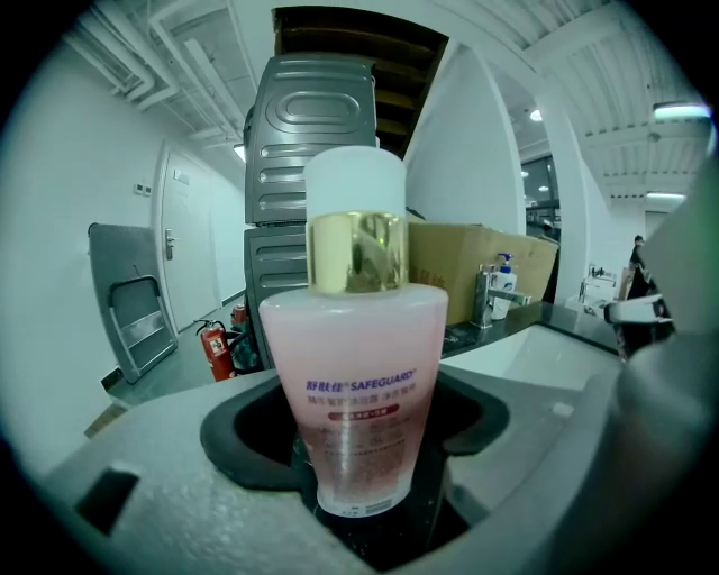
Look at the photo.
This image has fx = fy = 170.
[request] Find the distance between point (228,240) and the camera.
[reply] 252.9 centimetres
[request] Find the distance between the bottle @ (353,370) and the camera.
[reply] 4.5 centimetres
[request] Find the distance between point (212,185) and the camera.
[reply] 191.0 centimetres
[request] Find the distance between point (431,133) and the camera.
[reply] 123.6 centimetres
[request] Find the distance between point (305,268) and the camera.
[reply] 56.5 centimetres
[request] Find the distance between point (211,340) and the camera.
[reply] 64.0 centimetres
